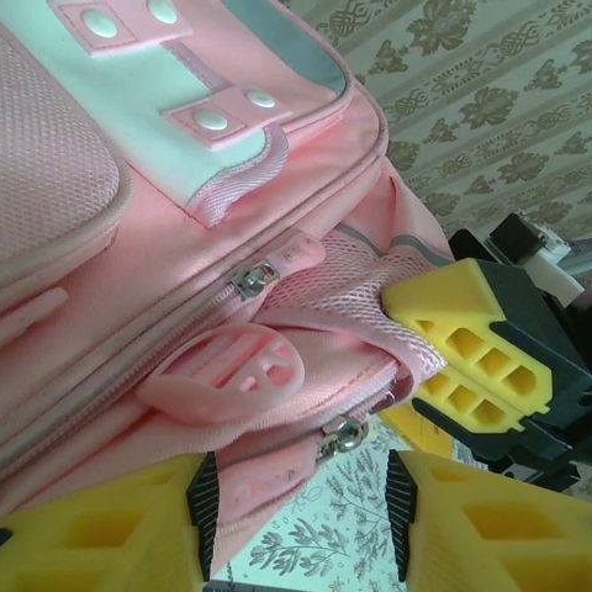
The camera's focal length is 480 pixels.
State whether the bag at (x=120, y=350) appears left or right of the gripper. left
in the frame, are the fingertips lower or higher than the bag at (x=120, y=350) lower
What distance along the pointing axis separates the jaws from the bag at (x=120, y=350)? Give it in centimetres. 3.8 cm
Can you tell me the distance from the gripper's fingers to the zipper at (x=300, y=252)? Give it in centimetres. 9.3 cm
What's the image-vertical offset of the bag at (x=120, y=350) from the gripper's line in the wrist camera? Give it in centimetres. up by 0.4 cm
